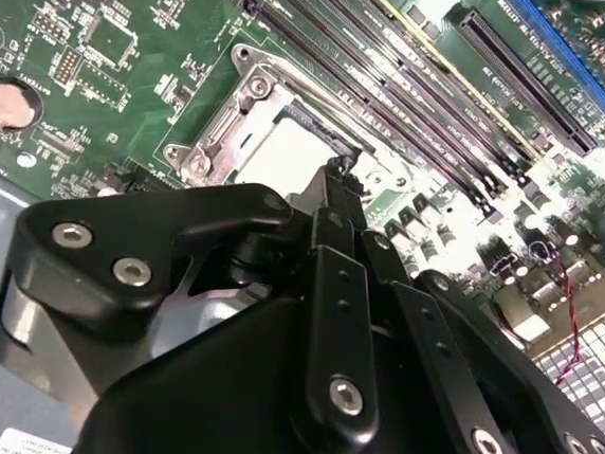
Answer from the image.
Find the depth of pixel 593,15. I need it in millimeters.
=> 125 mm.
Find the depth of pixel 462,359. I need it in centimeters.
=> 8.4 cm.
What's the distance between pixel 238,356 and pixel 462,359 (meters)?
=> 0.045 m.
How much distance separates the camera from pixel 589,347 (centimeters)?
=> 21.2 cm.
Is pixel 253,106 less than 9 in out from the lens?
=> Yes.
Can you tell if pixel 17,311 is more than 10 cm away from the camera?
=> No.
